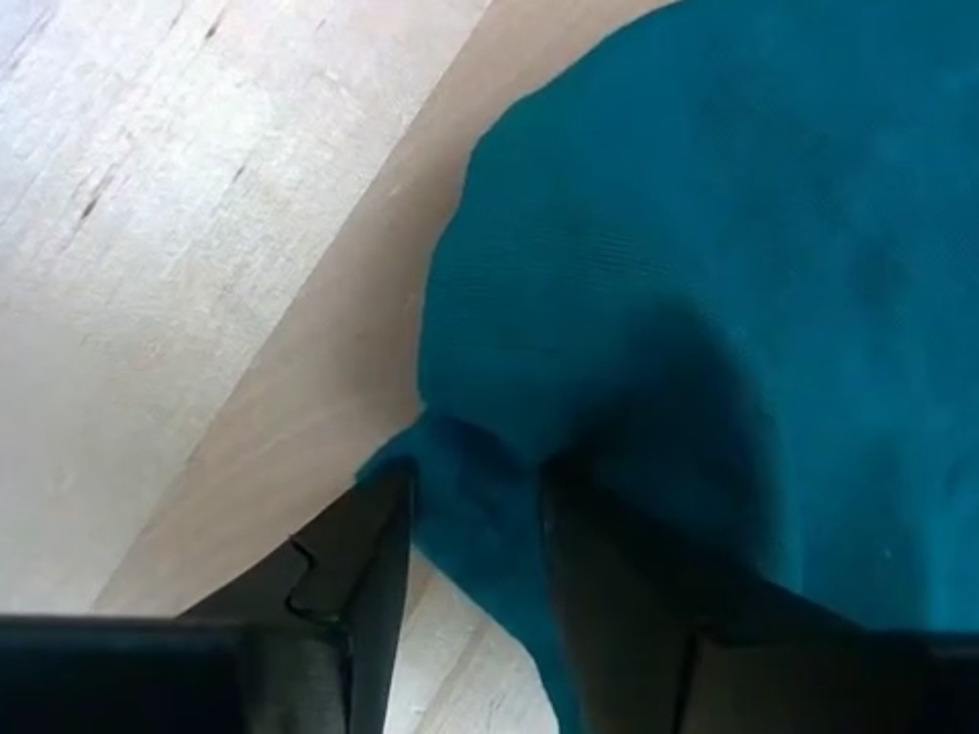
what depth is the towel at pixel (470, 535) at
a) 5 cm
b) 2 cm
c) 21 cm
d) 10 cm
d

